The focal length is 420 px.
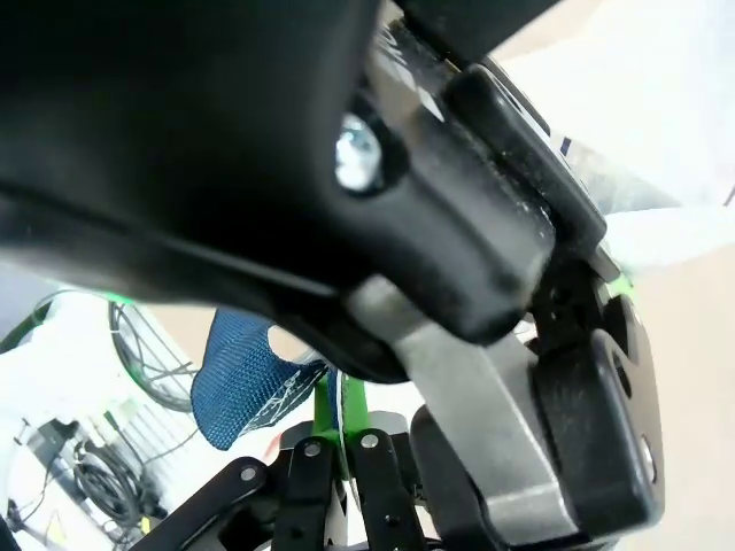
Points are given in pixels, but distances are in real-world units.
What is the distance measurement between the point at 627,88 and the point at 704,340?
0.24 metres

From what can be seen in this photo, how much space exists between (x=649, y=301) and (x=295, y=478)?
0.34 metres

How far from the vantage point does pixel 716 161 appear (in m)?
0.27

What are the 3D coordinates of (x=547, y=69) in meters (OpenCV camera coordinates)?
(0.153, -0.184, 0.301)

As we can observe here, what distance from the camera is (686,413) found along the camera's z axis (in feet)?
1.00

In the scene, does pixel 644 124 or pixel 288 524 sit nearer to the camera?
pixel 288 524

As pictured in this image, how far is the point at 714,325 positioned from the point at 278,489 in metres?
0.40

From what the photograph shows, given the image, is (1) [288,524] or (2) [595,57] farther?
(2) [595,57]

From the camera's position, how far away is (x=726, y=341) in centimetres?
28.9

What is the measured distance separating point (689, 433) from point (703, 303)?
0.13 meters

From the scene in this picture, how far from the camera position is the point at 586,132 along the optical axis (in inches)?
11.85

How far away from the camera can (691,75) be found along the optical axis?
26.6 cm

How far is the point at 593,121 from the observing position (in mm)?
298

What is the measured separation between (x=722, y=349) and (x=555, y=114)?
27.6cm

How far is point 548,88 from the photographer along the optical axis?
30.4 cm

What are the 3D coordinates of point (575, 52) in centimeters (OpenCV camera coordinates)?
(18.1, -20.2, 29.2)

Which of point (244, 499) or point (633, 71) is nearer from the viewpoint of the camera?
point (244, 499)

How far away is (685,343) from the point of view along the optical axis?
0.30 metres

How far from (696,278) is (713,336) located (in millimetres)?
62

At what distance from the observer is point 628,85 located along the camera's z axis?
28.5cm

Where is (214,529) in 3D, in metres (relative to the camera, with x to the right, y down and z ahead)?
(-0.034, 0.055, 0.077)
